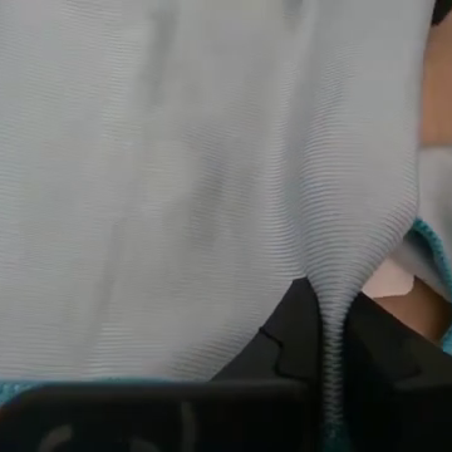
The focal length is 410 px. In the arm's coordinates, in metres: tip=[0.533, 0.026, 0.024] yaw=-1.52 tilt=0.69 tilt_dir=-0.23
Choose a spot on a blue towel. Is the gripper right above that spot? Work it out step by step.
Blue towel: at (335, 301)
Where the gripper would land: (299, 311)
Gap right in the image ≈ -0.003 m
Gap up in the image ≈ -0.003 m
Image right, in the arm's axes = (cos(yaw), sin(yaw)) = (cos(-1.52), sin(-1.52)) = (0.051, -0.999)
Image up, in the arm's axes = (-sin(yaw), cos(yaw)) = (0.999, 0.051)
Move = gap right * image right + gap up * image up = -0.003 * (0.051, -0.999) + (-0.003) * (0.999, 0.051) = (-0.003, 0.003) m
Goal = tip + move = (0.533, 0.026) + (-0.003, 0.003) = (0.530, 0.029) m
Length of the move = sqrt((-0.003)^2 + 0.003^2) = 0.004 m
Lined up (within 0.02 m)? 0.004 < 0.02, so yes
